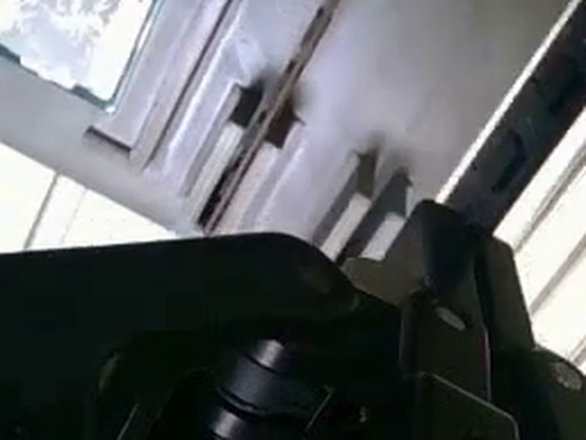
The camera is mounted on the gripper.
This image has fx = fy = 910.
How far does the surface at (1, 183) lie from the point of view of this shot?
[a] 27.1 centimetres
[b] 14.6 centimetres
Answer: a
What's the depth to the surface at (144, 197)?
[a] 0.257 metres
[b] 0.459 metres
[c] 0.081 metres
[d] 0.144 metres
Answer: a
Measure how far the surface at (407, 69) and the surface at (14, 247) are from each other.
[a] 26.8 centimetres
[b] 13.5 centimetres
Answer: b
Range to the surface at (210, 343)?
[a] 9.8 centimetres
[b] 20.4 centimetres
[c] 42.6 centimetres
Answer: a
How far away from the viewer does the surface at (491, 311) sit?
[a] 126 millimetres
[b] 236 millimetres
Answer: a
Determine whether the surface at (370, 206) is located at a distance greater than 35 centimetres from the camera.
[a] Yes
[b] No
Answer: b
